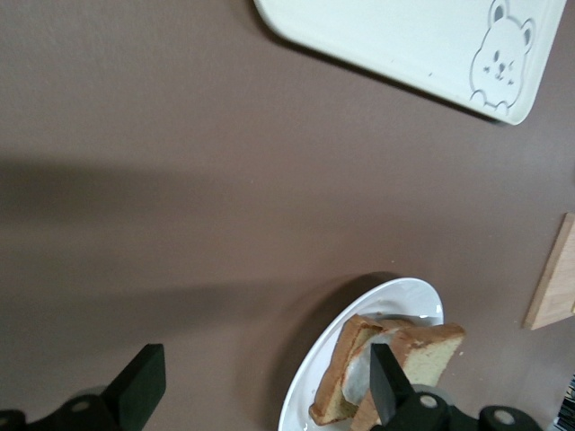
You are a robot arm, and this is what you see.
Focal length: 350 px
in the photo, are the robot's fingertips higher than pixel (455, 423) yes
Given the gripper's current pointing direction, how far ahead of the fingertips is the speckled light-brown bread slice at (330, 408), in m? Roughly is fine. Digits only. 0.13
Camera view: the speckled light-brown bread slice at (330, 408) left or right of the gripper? right
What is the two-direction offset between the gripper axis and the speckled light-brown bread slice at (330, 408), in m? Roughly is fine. right by 0.05 / down by 0.12
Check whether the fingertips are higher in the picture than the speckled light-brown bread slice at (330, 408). yes
